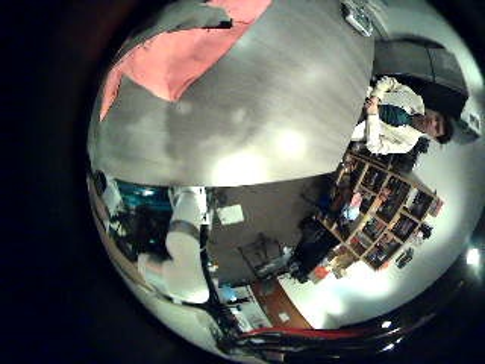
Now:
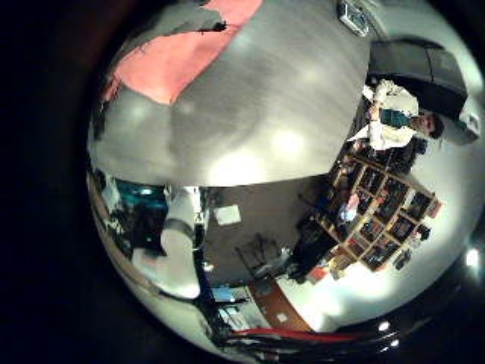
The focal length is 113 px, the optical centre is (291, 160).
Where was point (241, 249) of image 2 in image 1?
[244, 249]
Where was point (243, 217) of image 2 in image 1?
[246, 217]
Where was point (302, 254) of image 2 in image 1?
[304, 253]
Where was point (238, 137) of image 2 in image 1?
[245, 136]
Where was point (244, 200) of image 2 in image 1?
[248, 200]
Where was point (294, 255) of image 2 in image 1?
[296, 254]
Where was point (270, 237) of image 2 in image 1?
[273, 236]
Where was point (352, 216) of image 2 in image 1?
[355, 215]
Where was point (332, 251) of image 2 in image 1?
[335, 249]
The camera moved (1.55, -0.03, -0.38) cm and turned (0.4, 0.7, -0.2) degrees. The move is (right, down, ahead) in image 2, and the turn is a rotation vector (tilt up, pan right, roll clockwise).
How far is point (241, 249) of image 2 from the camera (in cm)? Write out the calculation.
Match in image 1: (244, 249)
Lens distortion: too large to triangulate
Depth ≈ 151.1 cm
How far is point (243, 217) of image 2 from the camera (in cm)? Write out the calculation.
Match in image 1: (246, 217)
Lens distortion: too large to triangulate
Depth ≈ 130.3 cm
